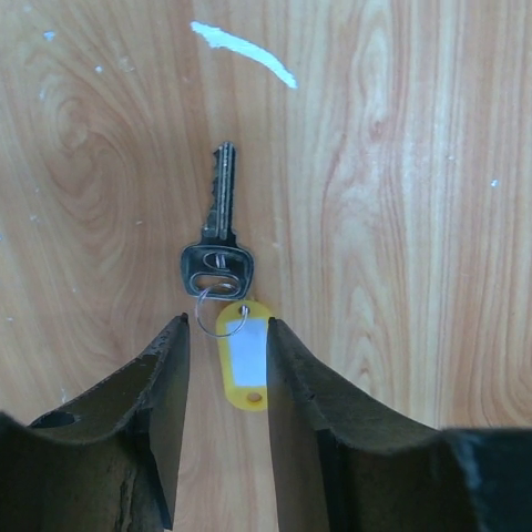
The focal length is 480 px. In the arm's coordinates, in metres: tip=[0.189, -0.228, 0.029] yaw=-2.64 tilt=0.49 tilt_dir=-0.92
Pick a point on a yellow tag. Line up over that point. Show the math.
Yellow tag: at (242, 348)
Spot straight below the gripper: (232, 299)
Error right in the image ≈ 0.004 m
Error up in the image ≈ -0.020 m
Image right, in the arm's axes = (cos(yaw), sin(yaw)) = (cos(-2.64), sin(-2.64)) = (-0.877, -0.481)
Image up, in the arm's axes = (-sin(yaw), cos(yaw)) = (0.481, -0.877)
Move = error right × image right + error up × image up = 0.004 × (-0.877, -0.481) + (-0.020) × (0.481, -0.877) = (-0.013, 0.016) m
Target = tip + move = (0.189, -0.228) + (-0.013, 0.016) = (0.176, -0.212) m
Distance to move = √((-0.013)² + 0.016²) = 0.021 m
Lined up before moving (within 0.02 m)? 0.021 ≥ 0.02, so no
